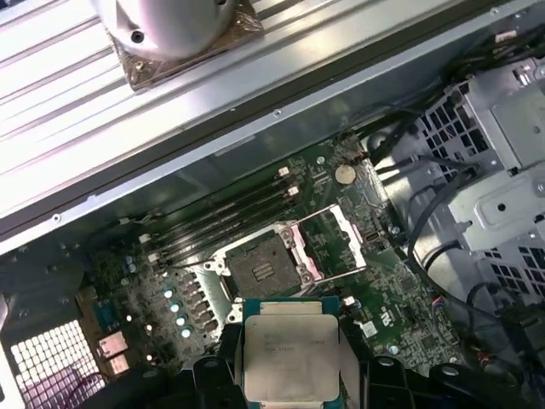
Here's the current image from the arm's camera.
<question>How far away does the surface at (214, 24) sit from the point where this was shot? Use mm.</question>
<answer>345 mm from the camera.</answer>
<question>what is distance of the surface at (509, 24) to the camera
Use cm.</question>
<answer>Somewhere near 22.3 cm.</answer>
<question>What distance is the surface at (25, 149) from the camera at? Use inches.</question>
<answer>It's 14.4 in away.</answer>
